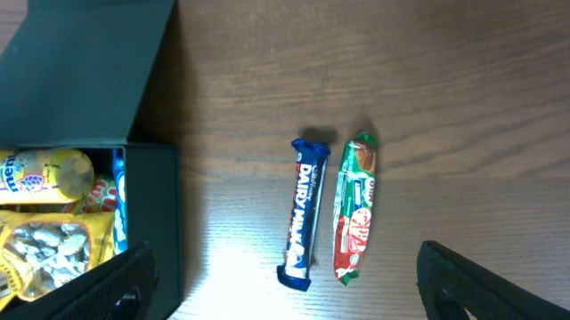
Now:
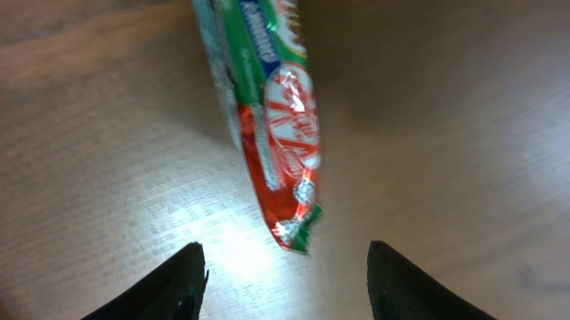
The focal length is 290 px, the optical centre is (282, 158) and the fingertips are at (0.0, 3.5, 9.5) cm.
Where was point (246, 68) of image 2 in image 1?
[348, 203]
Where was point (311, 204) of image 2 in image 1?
[355, 266]
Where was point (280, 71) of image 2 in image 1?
[361, 210]
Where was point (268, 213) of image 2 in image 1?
[336, 262]
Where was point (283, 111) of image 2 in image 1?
[356, 224]
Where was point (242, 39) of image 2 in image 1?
[350, 193]
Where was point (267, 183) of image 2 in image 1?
[340, 249]
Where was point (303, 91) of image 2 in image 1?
[366, 219]
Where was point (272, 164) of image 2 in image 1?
[345, 242]
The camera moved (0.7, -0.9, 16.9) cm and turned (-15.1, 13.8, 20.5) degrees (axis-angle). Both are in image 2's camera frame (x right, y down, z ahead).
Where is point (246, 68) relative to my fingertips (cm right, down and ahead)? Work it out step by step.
Same point in image 1: (348, 203)
Lens distortion: small
With the camera's turn undone = (348, 203) rotated by (15.1, -13.8, -20.5) degrees = (276, 114)
Disparity in y = 114 - 68 = 46 px
Pixels from centre = 114 - 158 = -44 px
Depth = (focal length × move down - pixels from centre × move ahead) / disparity = (290 × (-0.9) - (-44) × 16.9) / 46 = (-261 - (-743.6)) / 46 = 482.6 / 46 = 10.5 cm
Right of the camera = (x - centre x) × depth / focal length = (246 - 282) × 10.5 / 290 = -1.3 cm
Down from the camera = (y - centre y) × depth / focal length = (68 - 158) × 10.5 / 290 = -3.3 cm
From the fingertips = (right, down, depth) - fingertips = (-1.3, -3.3, 10.5) - (0.0, 3.5, 9.5) = (-1.3, -6.8, 1.0) cm
Between the fingers? no
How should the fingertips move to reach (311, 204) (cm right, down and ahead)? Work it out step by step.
Same point in image 1: (355, 266)
Lens distortion: small, but the point shifts too little to triangulate reliably
Depth by eye ≈ 11.6 cm
Right of the camera = (x - centre x) × depth / focal length = (311 - 282) × 11.6 / 290 = 1.2 cm
Down from the camera = (y - centre y) × depth / focal length = (204 - 158) × 11.6 / 290 = 1.8 cm
From the fingertips = (right, down, depth) - fingertips = (1.2, 1.8, 11.6) - (0.0, 3.5, 9.5) = (1.2, -1.7, 2.1) cm
Between the fingers? no
